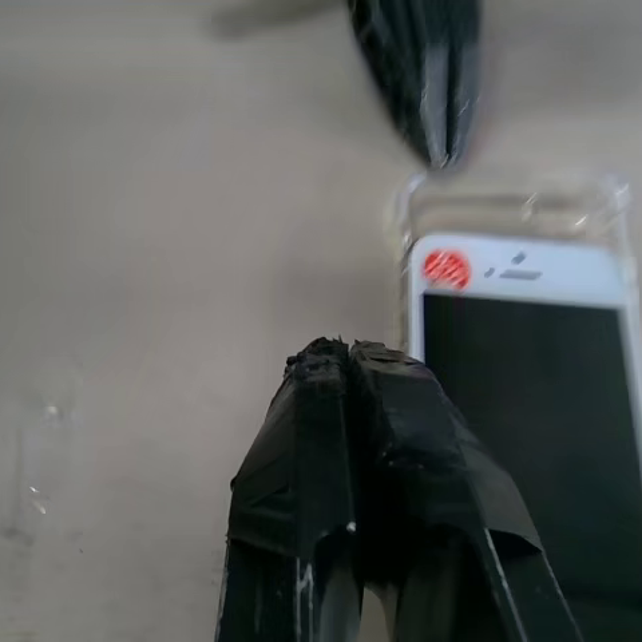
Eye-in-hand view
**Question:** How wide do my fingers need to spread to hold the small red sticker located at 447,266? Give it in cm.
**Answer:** 1.2

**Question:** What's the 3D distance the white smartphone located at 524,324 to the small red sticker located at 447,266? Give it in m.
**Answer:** 0.024

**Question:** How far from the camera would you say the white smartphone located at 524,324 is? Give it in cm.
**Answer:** 12.9

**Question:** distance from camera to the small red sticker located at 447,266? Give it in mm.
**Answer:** 132

